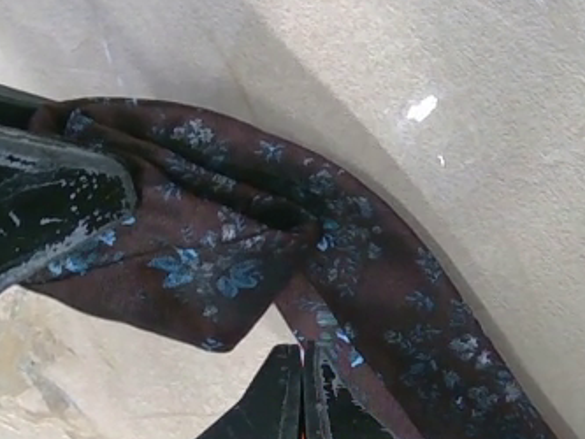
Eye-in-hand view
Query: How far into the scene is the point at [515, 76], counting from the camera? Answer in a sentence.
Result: The point at [515, 76] has a depth from the camera of 14.0 centimetres.
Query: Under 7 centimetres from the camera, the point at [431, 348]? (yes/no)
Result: no
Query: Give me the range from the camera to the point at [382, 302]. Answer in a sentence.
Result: Judging by eye, the point at [382, 302] is 15.5 centimetres from the camera.
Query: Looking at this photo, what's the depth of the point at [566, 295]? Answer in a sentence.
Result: In this image, the depth of the point at [566, 295] is roughly 14.5 centimetres.
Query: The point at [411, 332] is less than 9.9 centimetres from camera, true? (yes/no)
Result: no
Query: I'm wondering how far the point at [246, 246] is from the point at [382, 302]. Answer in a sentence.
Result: The Euclidean distance from the point at [382, 302] to the point at [246, 246] measures 3.6 centimetres.
